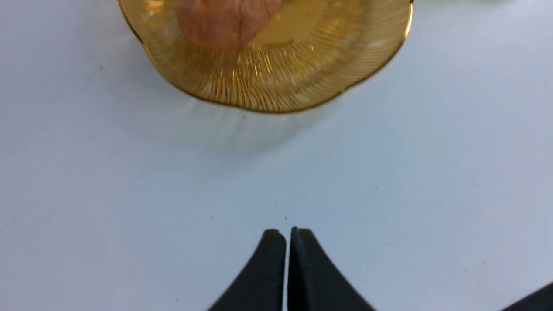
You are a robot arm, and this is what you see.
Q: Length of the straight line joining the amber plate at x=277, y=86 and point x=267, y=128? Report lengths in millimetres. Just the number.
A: 39
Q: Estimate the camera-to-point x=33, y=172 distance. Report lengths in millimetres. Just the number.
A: 357
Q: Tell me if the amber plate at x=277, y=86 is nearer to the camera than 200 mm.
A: no
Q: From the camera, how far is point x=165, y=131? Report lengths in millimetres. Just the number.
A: 364
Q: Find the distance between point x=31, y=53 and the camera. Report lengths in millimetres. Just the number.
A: 365
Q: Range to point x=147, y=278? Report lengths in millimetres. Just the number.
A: 354
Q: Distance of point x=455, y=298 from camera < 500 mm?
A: yes
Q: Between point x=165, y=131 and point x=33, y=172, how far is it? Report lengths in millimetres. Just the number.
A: 122
